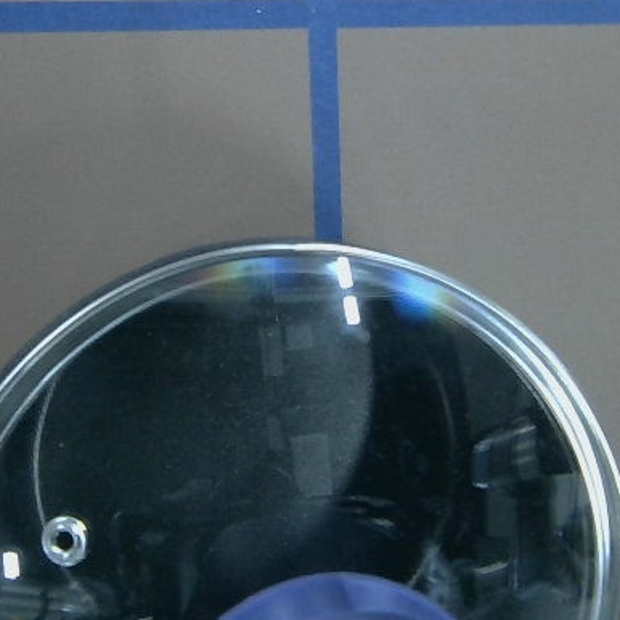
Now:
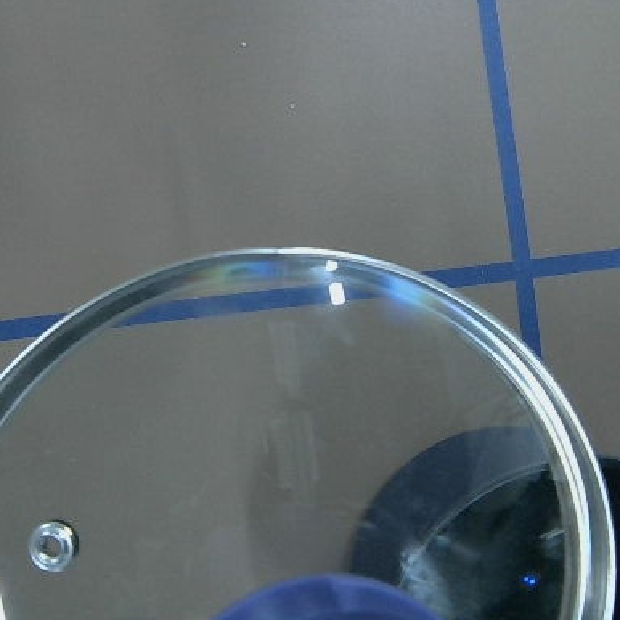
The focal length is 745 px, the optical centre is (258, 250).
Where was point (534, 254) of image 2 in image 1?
out of view
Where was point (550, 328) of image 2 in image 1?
[354, 106]
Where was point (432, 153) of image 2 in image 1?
out of view
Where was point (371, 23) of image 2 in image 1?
out of view
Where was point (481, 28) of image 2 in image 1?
out of view
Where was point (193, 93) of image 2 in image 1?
out of view
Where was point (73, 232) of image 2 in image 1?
out of view
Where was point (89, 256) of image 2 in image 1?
out of view
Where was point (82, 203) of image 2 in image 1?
out of view
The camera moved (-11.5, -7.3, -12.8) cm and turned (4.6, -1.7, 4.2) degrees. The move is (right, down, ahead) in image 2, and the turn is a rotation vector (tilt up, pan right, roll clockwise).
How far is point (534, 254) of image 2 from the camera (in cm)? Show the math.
In image 1: out of view, so can't triangulate
Estimated depth ≈ 39.4 cm
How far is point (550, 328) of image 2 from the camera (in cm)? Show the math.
In image 1: (354, 106)
Lens distortion: small
Without the rotation = (354, 106) rotated by (-4.6, 1.7, -4.2) degrees = (367, 159)
Shift in x = 367 - 550 = -183 px
Pixels from centre = 367 - 258 = 109 px
Depth = (focal length · move right - pixels from centre · move ahead) / shift = (745 · (-11.5) - 109 · (-12.8)) / (-183) = (-8567.5 - (-1395.2)) / (-183) = -7172.3 / (-183) = 39.2 cm
